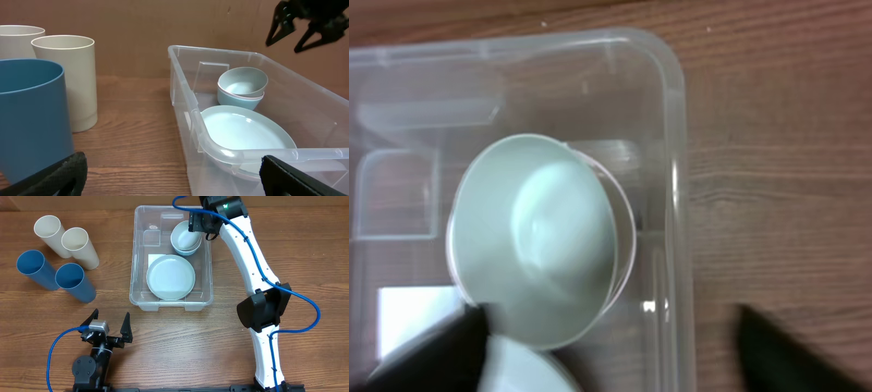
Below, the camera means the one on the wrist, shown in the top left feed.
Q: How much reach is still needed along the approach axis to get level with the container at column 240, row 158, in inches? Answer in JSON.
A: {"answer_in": 1.8}
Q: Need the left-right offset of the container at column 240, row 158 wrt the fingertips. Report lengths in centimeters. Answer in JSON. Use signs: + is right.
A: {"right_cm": 5.8}
